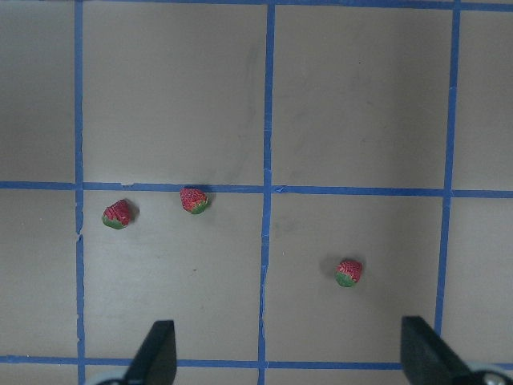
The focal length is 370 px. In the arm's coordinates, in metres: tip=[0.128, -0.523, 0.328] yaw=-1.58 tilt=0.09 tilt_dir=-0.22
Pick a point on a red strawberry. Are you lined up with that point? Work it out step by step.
Red strawberry: pixel (116, 214)
Going straight down, the gripper lands at: (265, 233)
Gap right in the image: about -0.182 m
Gap up in the image: about 0.032 m
Image right, in the arm's axes = (cos(yaw), sin(yaw)) = (cos(-1.58), sin(-1.58)) = (-0.009, -1.000)
Image up, in the arm's axes = (-sin(yaw), cos(yaw)) = (1.000, -0.009)
Move = gap right * image right + gap up * image up = -0.182 * (-0.009, -1.000) + 0.032 * (1.000, -0.009) = (0.034, 0.182) m
New position = tip + move = (0.128, -0.523) + (0.034, 0.182) = (0.162, -0.341) m
Length of the move = sqrt(0.034^2 + 0.182^2) = 0.185 m
Lined up (within 0.02 m)? 0.185 >= 0.02, so no
